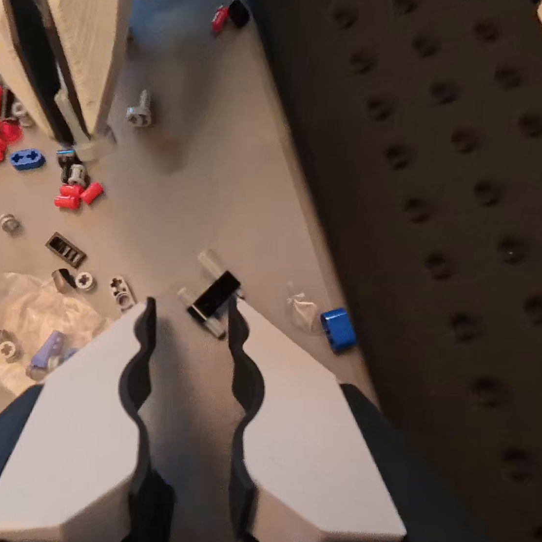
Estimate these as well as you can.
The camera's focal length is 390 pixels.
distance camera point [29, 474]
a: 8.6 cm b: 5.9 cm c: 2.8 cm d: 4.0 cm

b

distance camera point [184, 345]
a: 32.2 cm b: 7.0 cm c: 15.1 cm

c

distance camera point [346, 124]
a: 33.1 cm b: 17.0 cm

b

